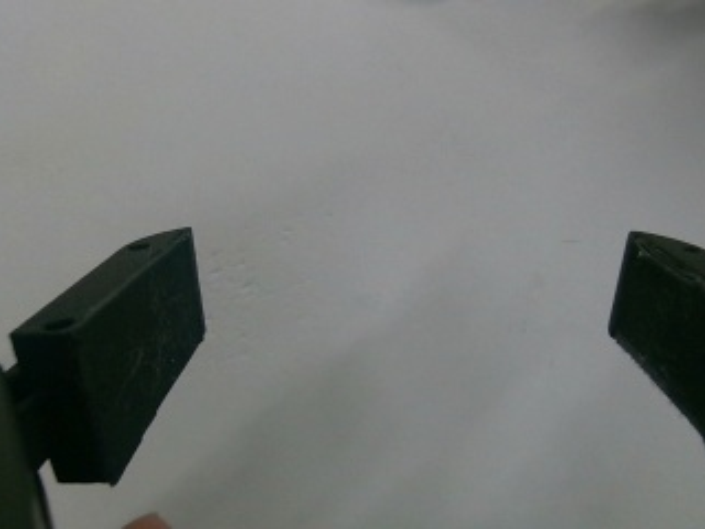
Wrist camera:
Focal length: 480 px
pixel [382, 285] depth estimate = 6.6 inches
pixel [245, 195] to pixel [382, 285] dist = 2.5 inches
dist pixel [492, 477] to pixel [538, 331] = 2.0 inches
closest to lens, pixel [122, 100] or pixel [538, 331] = pixel [538, 331]
